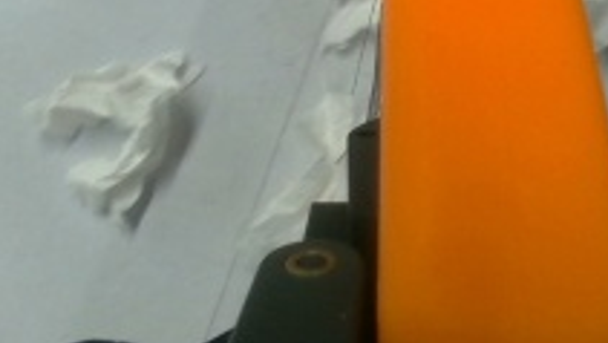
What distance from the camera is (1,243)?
19.7cm

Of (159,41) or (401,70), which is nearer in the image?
(401,70)

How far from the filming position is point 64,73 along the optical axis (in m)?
0.213

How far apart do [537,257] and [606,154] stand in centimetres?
1.7

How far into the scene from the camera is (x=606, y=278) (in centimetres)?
6.3

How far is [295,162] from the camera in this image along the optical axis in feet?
0.620

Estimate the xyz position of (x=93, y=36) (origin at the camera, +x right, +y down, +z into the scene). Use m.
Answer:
(-0.066, -0.043, 0.216)

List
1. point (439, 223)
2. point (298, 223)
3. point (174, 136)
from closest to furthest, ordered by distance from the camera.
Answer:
point (439, 223), point (298, 223), point (174, 136)

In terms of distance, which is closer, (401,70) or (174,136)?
(401,70)

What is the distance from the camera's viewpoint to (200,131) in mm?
201

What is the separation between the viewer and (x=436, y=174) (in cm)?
7.1

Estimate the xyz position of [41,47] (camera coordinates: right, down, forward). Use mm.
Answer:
(-82, -39, 217)

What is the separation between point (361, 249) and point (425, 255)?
0.026 meters

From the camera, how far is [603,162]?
7.0 centimetres

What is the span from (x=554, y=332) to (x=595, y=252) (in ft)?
0.035

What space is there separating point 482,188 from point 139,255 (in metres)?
0.141

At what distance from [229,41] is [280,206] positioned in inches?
2.47

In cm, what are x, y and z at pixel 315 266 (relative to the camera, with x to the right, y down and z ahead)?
(0.2, 1.3, 8.6)

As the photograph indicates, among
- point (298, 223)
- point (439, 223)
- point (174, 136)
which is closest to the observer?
point (439, 223)

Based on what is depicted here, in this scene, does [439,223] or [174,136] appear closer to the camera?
[439,223]

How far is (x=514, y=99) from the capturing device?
74mm

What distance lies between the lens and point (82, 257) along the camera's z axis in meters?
0.192
